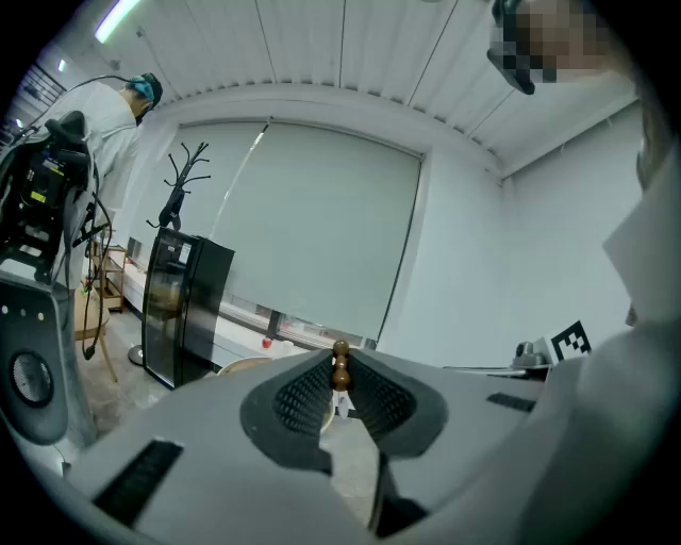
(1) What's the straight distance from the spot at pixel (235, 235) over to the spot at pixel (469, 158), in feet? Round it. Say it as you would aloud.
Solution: eight feet
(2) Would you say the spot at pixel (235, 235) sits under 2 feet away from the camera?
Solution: no
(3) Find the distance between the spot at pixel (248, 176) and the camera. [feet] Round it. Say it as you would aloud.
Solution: four feet
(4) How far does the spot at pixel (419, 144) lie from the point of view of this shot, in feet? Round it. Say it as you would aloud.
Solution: four feet
